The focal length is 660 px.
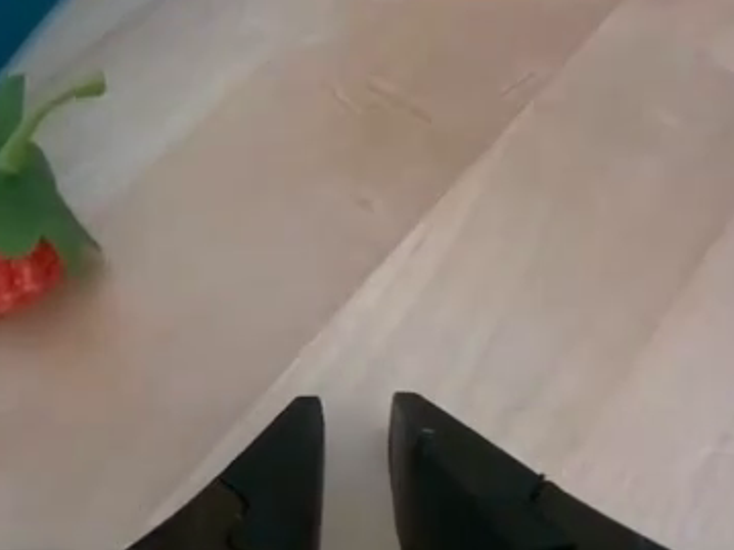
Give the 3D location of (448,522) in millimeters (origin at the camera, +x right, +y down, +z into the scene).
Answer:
(9, 27, 71)

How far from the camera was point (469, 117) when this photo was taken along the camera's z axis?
0.147m

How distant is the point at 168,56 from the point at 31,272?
6.3cm

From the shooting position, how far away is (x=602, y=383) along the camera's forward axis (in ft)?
0.418

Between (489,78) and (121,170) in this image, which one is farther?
(489,78)

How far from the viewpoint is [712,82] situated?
16.3cm

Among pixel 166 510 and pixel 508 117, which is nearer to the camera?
pixel 166 510

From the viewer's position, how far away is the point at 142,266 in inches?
4.75

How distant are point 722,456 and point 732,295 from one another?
0.033 metres

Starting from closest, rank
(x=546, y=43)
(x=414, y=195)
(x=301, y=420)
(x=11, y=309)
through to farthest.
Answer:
(x=301, y=420) → (x=11, y=309) → (x=414, y=195) → (x=546, y=43)

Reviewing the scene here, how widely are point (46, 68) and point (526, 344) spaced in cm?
11.3

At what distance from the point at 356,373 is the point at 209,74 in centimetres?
7.2

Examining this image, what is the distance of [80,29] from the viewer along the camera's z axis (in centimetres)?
14.1

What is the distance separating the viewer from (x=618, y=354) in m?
0.130

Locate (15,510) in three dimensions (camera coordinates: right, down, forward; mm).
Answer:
(-57, 38, 100)

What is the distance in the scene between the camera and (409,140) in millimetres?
143

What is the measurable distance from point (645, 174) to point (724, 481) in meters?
0.063

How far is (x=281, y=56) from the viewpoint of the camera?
5.76 inches

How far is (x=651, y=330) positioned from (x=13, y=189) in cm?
11.9

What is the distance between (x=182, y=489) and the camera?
106 millimetres

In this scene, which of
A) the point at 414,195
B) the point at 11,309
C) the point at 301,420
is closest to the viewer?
the point at 301,420

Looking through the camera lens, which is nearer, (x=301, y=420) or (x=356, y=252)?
(x=301, y=420)

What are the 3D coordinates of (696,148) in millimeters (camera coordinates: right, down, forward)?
(70, -27, 154)
